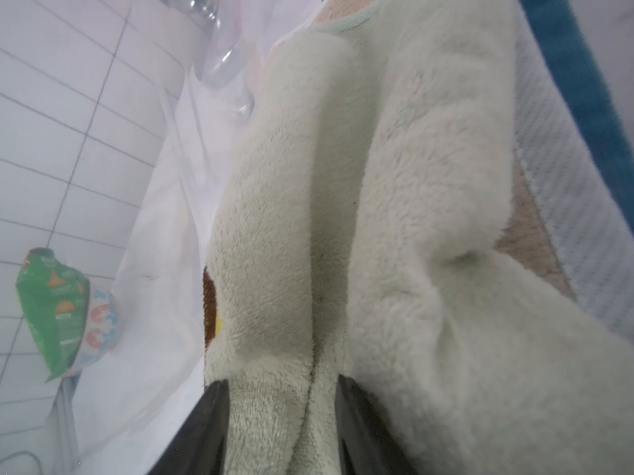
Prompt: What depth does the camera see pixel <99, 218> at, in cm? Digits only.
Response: 44.4

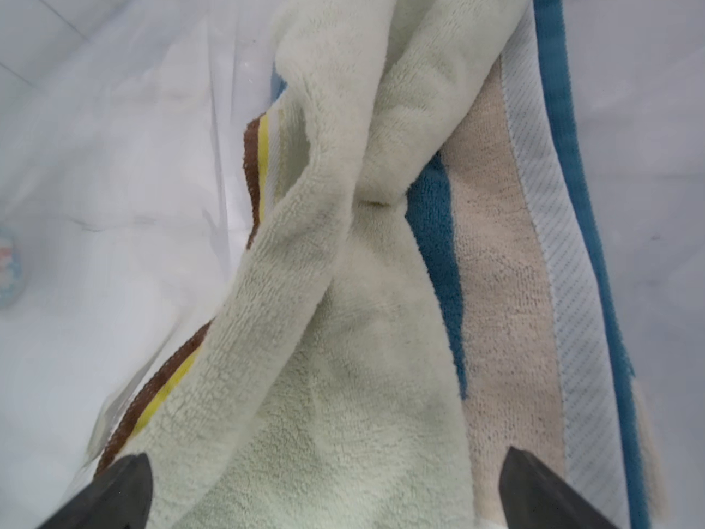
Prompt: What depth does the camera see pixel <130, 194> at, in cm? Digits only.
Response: 32.2

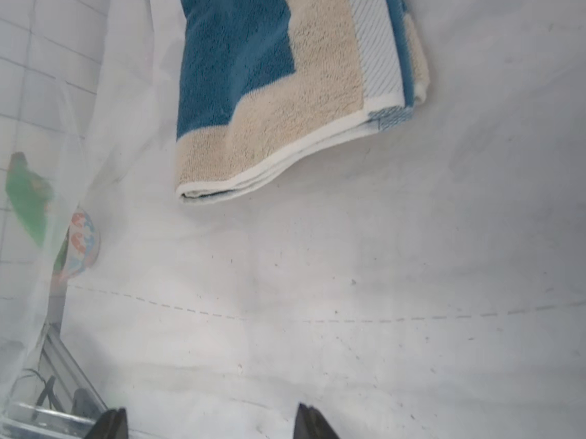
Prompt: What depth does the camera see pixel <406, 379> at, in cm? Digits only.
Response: 19.2

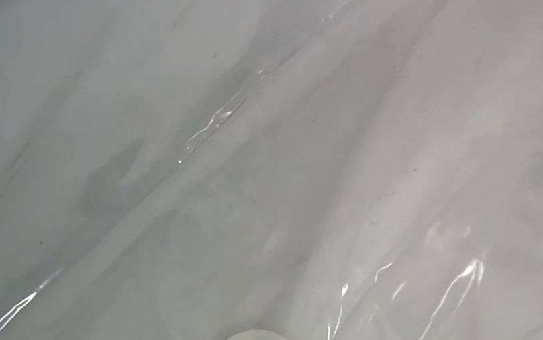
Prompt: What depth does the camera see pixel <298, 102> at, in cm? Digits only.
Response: 28.8

